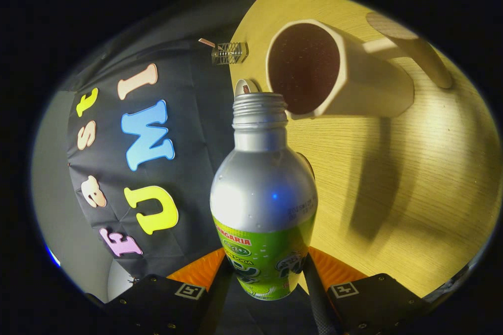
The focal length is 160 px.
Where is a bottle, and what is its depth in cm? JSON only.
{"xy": [264, 198], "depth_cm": 7.4}
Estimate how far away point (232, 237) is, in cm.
8.5
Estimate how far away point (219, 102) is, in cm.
66.4
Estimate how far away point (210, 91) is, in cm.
63.2
